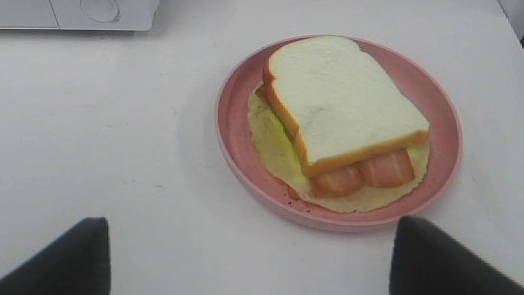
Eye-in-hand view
Operator: In the photo, does the sandwich at (343, 102) appear to the left of the hand? Return a boolean.
Robot: False
Operator: What's the forward offset of the round pink plate at (234, 116) from the fingertips along the tool axis?
Robot: Around 32.5 cm forward.
Operator: For alignment with the round pink plate at (234, 116), would you move the gripper left or right?
Robot: Pretty sure it's left.
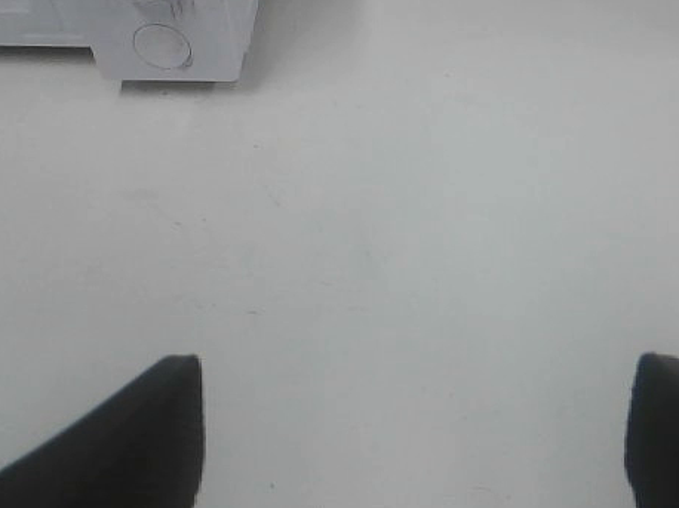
Operator: In the photo, does the round button appear to the left of the hand? Return a boolean.
Robot: True
Operator: What's the forward offset of the round button from the fingertips along the tool axis?
Robot: Around 39.5 cm forward.
